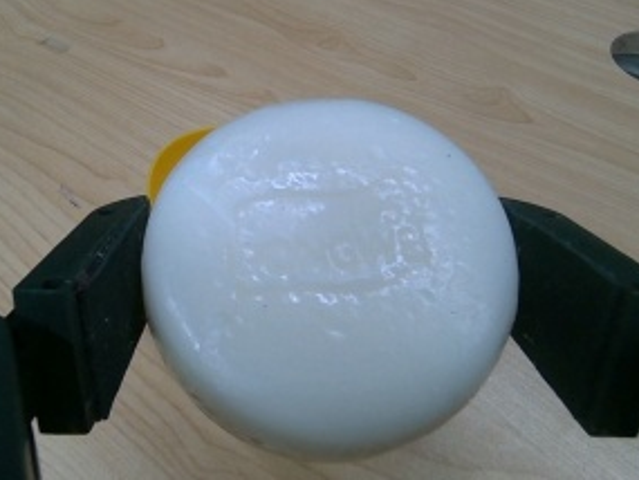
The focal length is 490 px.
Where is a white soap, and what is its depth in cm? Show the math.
Position in the image: (330, 265)
Edge pixels: (144, 279), (516, 279)
Size in the image = 516 - 144 = 372 px
Actual size ≈ 6.1 cm
Depth = focal length × actual size / size in the image = 490 × 6.1 / 372 = 8.0 cm
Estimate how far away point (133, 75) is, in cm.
29.5
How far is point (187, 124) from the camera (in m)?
0.271
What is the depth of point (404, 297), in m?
0.073
